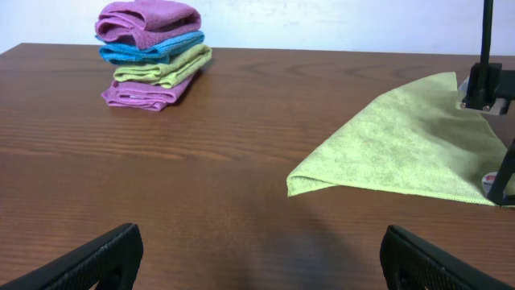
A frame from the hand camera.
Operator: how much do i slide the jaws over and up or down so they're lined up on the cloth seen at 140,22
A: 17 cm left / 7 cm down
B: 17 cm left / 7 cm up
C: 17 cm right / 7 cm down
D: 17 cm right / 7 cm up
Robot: B
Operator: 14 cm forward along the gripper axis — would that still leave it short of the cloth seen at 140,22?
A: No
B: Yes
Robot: B
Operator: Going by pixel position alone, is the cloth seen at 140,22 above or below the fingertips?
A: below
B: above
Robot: B
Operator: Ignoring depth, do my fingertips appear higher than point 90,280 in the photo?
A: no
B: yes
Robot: B
